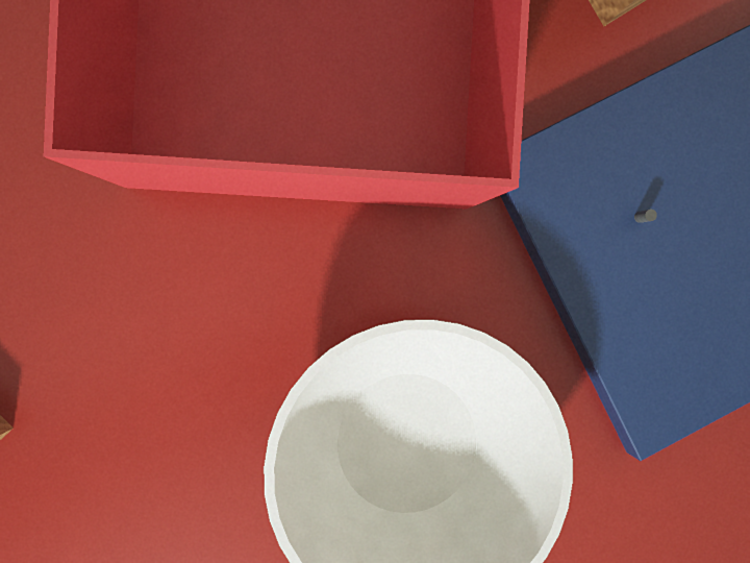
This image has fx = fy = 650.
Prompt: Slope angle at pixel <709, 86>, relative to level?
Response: Around 0°.

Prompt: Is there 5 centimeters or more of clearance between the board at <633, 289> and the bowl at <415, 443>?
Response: Nope.

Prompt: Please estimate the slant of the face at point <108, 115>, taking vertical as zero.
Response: Around 0°.

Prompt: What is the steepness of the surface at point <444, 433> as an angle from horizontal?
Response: Around 0°.

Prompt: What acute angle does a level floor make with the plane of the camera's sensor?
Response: Around 4°.

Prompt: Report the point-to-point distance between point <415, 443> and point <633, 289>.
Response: Around 10 centimeters.

